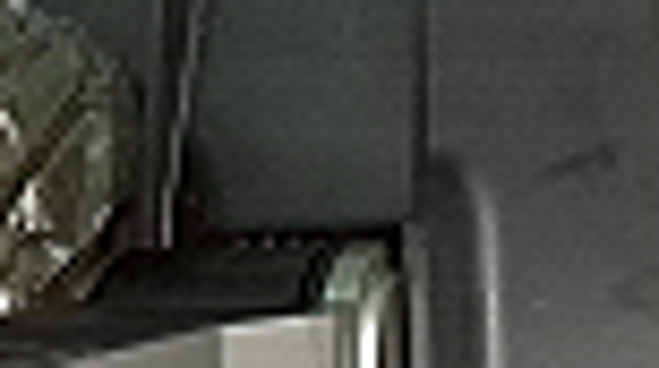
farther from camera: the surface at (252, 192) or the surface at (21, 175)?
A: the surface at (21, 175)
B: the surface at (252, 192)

B

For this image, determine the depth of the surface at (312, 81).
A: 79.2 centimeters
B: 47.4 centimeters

B

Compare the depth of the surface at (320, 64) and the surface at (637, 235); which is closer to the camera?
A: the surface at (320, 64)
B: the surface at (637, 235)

B

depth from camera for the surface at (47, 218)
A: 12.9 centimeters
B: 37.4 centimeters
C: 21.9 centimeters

B

